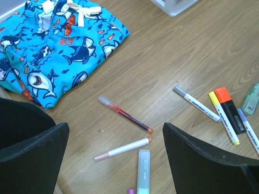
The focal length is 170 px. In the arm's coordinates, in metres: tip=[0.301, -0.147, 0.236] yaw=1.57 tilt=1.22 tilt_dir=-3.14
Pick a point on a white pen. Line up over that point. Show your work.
White pen: pixel (121, 149)
Spot straight below the gripper: (122, 148)
Gap right in the picture ≈ -0.003 m
Gap up in the picture ≈ -0.001 m
Picture right, in the arm's axes = (cos(yaw), sin(yaw)) = (cos(1.57), sin(1.57)) = (0.001, 1.000)
Picture up, in the arm's axes = (-sin(yaw), cos(yaw)) = (-1.000, 0.001)
Move = gap right × picture right + gap up × picture up = -0.003 × (0.001, 1.000) + (-0.001) × (-1.000, 0.001) = (0.001, -0.003) m
Target = tip + move = (0.301, -0.147) + (0.001, -0.003) = (0.302, -0.150) m
Length of the move = √(0.001² + (-0.003)²) = 0.003 m
Already lined up (within 0.02 m)? 0.003 < 0.02, so yes
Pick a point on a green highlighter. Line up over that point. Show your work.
Green highlighter: pixel (143, 176)
Spot straight below the gripper: (122, 148)
Gap right in the picture ≈ 0.038 m
Gap up in the picture ≈ -0.054 m
Picture right, in the arm's axes = (cos(yaw), sin(yaw)) = (cos(1.57), sin(1.57)) = (0.001, 1.000)
Picture up, in the arm's axes = (-sin(yaw), cos(yaw)) = (-1.000, 0.001)
Move = gap right × picture right + gap up × picture up = 0.038 × (0.001, 1.000) + (-0.054) × (-1.000, 0.001) = (0.054, 0.038) m
Target = tip + move = (0.301, -0.147) + (0.054, 0.038) = (0.355, -0.109) m
Length of the move = √(0.054² + 0.038²) = 0.066 m
Already lined up (within 0.02 m)? 0.066 ≥ 0.02, so no
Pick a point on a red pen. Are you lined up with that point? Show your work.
Red pen: pixel (125, 114)
Spot straight below the gripper: (122, 148)
Gap right in the picture ≈ 0.007 m
Gap up in the picture ≈ 0.074 m
Picture right, in the arm's axes = (cos(yaw), sin(yaw)) = (cos(1.57), sin(1.57)) = (0.001, 1.000)
Picture up, in the arm's axes = (-sin(yaw), cos(yaw)) = (-1.000, 0.001)
Move = gap right × picture right + gap up × picture up = 0.007 × (0.001, 1.000) + 0.074 × (-1.000, 0.001) = (-0.074, 0.007) m
Target = tip + move = (0.301, -0.147) + (-0.074, 0.007) = (0.227, -0.140) m
Length of the move = √((-0.074)² + 0.007²) = 0.074 m
Lined up (within 0.02 m)? 0.074 ≥ 0.02, so no
